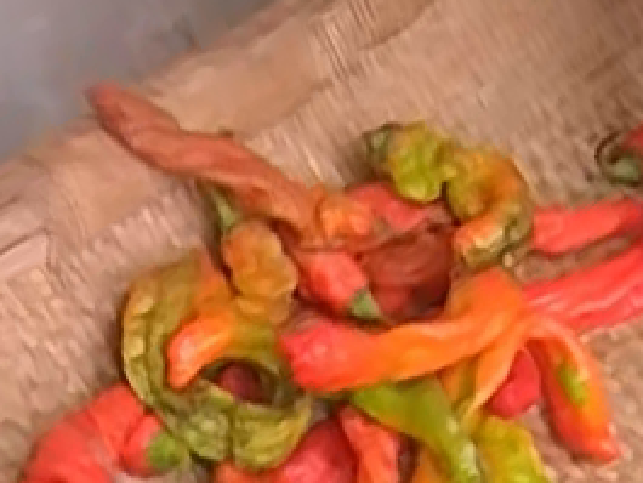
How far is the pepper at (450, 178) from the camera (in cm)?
54.6
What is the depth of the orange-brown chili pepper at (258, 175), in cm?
52.6
